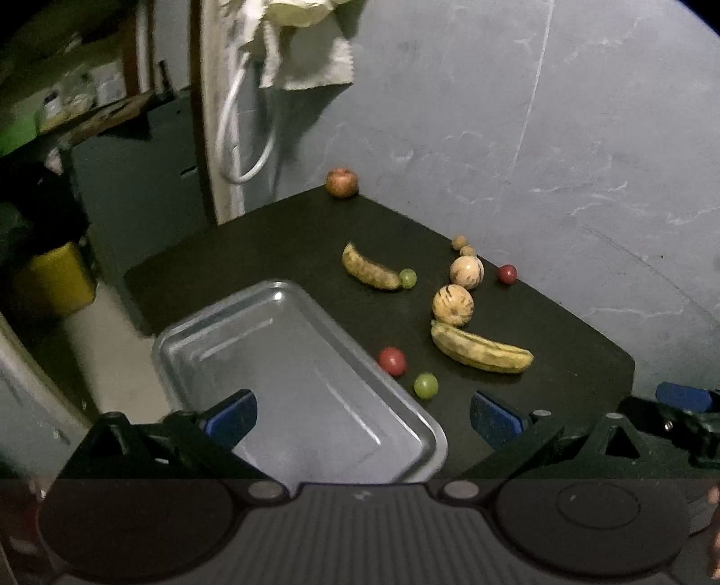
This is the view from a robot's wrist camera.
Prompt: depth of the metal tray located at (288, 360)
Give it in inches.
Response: About 14.4 in.

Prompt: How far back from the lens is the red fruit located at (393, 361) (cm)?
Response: About 35.4 cm.

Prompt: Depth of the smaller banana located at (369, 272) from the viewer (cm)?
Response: About 44.6 cm.

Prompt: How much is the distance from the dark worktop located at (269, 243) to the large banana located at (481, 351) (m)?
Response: About 0.359 m.

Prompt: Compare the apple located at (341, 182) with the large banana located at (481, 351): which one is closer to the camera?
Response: The large banana.

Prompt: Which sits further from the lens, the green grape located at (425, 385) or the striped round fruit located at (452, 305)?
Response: The striped round fruit.

